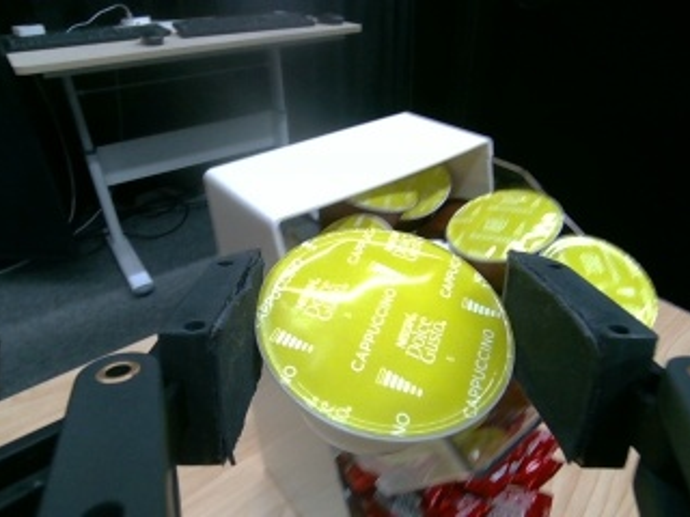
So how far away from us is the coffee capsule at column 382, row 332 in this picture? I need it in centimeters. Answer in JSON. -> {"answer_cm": 8.8}
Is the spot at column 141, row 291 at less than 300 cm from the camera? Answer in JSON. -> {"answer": true}
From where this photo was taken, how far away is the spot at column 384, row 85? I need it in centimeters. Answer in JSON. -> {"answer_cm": 201.6}
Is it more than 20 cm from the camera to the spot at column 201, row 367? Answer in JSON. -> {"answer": false}
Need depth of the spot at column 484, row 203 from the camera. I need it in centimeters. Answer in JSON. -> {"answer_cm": 24.3}
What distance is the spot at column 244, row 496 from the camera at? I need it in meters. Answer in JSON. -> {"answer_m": 0.348}
